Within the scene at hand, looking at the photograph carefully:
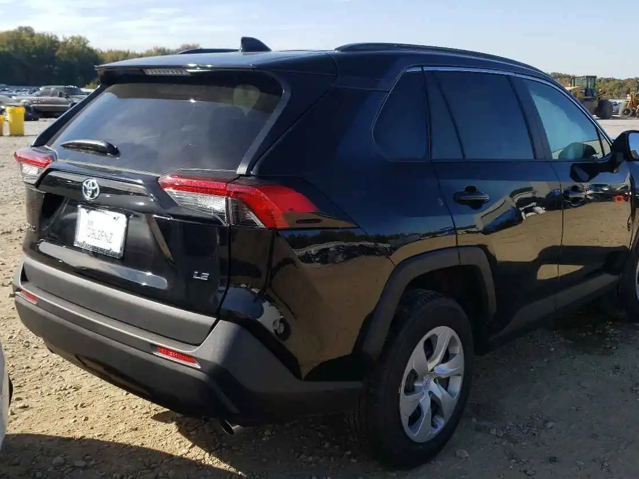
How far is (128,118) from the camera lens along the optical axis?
3020 millimetres

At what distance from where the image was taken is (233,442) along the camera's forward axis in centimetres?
340

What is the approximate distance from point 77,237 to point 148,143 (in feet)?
1.73

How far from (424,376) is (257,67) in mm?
1558

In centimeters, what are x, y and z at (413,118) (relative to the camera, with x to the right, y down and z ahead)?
(42, -55, 319)

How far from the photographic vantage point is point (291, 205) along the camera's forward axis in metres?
2.49

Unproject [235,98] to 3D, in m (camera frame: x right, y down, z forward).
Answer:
(-0.33, -0.56, 2.76)

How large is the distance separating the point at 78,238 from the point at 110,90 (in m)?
0.78

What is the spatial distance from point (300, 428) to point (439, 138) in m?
1.61

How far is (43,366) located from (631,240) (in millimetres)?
3946

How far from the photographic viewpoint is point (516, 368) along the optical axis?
175 inches

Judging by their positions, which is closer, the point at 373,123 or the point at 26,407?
the point at 373,123

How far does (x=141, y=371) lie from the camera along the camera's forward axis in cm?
264

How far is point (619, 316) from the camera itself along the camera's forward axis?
5.24 meters

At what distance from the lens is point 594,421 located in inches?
149

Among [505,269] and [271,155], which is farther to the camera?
[505,269]

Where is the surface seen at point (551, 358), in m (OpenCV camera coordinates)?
(1.51, 0.78, 4.62)

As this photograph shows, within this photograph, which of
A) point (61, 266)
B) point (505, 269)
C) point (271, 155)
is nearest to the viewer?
point (271, 155)

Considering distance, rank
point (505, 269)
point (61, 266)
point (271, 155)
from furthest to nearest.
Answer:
point (505, 269)
point (61, 266)
point (271, 155)

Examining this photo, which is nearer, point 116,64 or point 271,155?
point 271,155

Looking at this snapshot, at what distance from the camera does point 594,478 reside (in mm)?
3218

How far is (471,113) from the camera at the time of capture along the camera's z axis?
3576 mm

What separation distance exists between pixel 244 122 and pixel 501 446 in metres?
2.06
